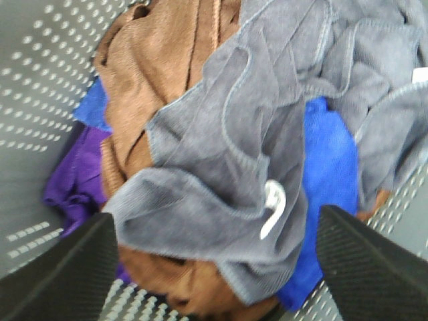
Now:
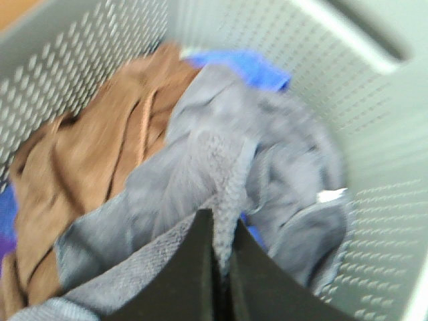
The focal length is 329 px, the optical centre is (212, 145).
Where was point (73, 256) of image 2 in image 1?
[162, 141]
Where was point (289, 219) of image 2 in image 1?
[378, 100]
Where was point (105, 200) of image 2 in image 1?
[185, 90]
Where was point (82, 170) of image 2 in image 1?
[160, 61]
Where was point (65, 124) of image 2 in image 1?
[138, 13]
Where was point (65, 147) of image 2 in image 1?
[142, 36]
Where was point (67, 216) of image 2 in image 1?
[153, 104]
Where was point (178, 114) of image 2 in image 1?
out of view
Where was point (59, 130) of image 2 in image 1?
[134, 18]
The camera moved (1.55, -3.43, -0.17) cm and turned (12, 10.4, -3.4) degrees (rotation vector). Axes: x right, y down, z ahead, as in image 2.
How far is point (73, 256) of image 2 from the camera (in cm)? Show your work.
Match in image 1: (162, 141)
Lens distortion: small
Without the rotation = (162, 141) rotated by (-12, -10.4, 3.4) degrees = (95, 207)
Disparity in y = 207 - 256 = -49 px
Pixels from centre = 207 - 145 = 62 px
Depth = (focal length * move down - pixels from centre * move ahead) / disparity = (329 * (-3.43) - 62 * (-0.17)) / (-49) = (-1128.47 - (-10.54)) / (-49) = -1117.93 / (-49) = 22.8 cm
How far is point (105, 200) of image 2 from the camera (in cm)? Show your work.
Match in image 1: (185, 90)
Lens distortion: small
Without the rotation = (185, 90) rotated by (-12, -10.4, 3.4) degrees = (125, 156)
Disparity in y = 156 - 200 = -44 px
Pixels from centre = 156 - 145 = 11 px
Depth = (focal length * move down - pixels from centre * move ahead) / disparity = (329 * (-3.43) - 11 * (-0.17)) / (-44) = (-1128.47 - (-1.87)) / (-44) = -1126.6 / (-44) = 25.6 cm
